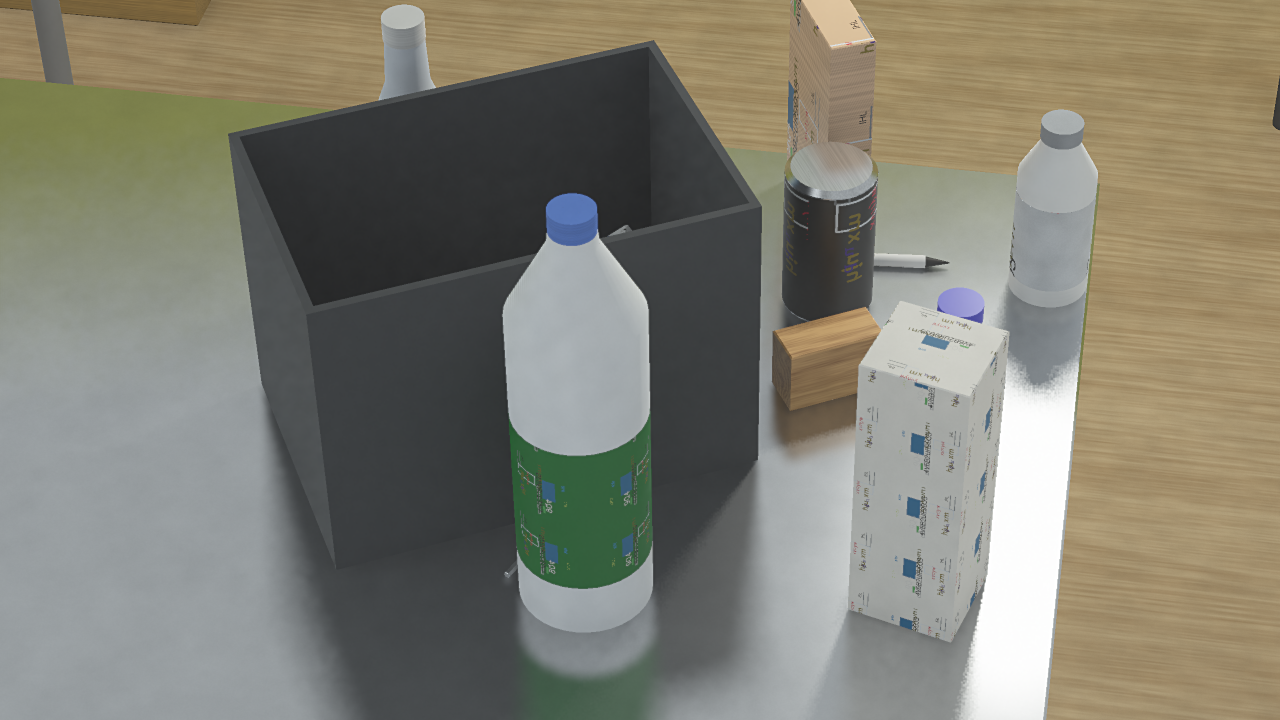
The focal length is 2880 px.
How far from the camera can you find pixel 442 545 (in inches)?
75.52

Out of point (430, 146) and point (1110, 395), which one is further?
point (1110, 395)

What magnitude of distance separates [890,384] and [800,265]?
0.337 m

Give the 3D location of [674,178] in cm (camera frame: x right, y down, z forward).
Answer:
(2.4, -12.5, 198.7)

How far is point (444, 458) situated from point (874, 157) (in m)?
1.479

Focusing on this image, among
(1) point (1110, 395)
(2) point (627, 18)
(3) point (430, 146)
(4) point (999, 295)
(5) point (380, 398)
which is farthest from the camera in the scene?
(2) point (627, 18)

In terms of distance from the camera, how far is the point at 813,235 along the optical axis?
6.657 feet

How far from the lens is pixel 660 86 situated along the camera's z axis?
1966mm

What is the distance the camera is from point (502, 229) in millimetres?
2026

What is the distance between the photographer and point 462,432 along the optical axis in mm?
1865

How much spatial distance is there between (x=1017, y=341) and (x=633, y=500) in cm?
39.8

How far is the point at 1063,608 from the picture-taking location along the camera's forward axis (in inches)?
107.28

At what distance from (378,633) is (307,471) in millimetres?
132

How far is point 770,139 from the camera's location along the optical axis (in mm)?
3297

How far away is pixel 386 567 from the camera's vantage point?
1.903 m

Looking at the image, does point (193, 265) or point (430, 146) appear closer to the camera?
point (430, 146)

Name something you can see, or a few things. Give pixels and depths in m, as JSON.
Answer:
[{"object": "block", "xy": [821, 357], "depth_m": 1.991}, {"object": "can", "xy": [828, 230], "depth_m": 2.023}]

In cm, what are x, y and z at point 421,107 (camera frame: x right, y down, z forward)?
(-14.7, -17.0, 193.6)
